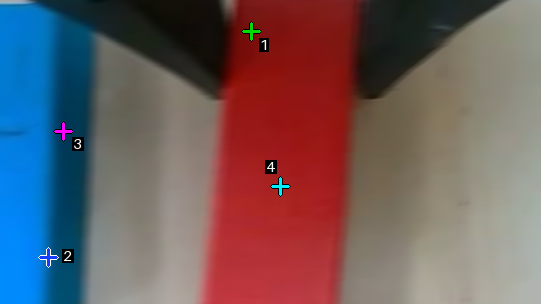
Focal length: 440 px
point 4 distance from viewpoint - 8.4 cm
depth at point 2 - 9.0 cm
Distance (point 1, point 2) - 5.9 cm
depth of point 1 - 8.7 cm
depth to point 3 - 9.4 cm
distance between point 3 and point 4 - 4.6 cm
